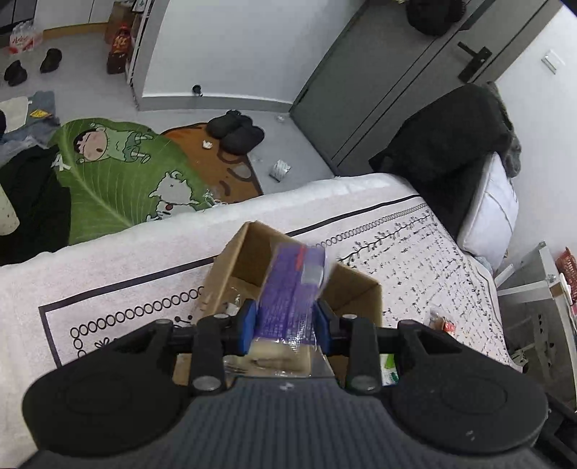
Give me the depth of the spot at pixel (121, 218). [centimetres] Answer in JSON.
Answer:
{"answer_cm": 69.8}
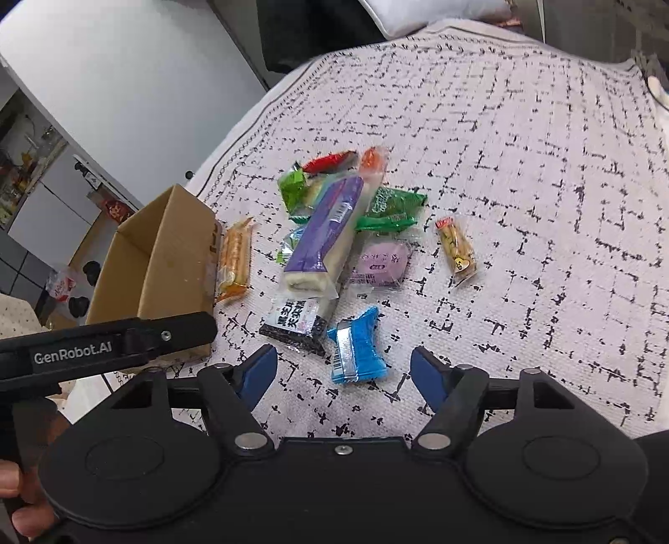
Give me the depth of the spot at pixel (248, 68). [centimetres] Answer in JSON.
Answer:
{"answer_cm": 134.3}
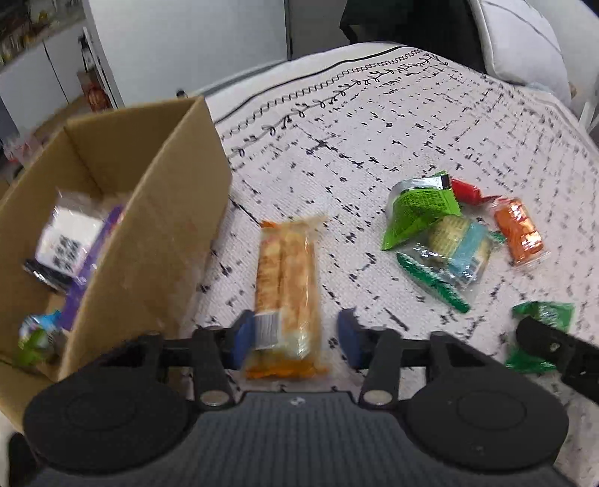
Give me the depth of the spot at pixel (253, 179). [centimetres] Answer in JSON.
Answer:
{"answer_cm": 23.1}
